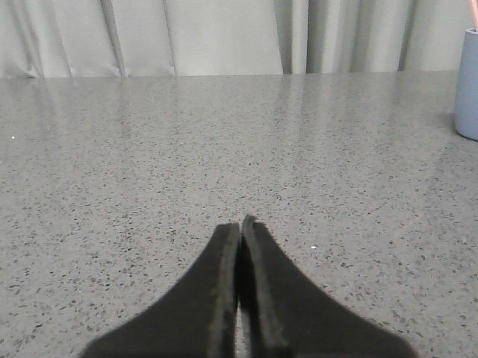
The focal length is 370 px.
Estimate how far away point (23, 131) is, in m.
0.422
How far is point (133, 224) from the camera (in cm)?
25.6
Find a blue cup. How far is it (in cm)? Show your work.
Location: (467, 89)
Edges: (466, 30), (466, 136)
Span in the image = 136 - 30 = 106 px
Real span ≈ 10.7 cm
Depth = focal length * real span / span in the image = 370 * 10.7 / 106 = 37.3 cm
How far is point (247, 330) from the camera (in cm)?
9.2
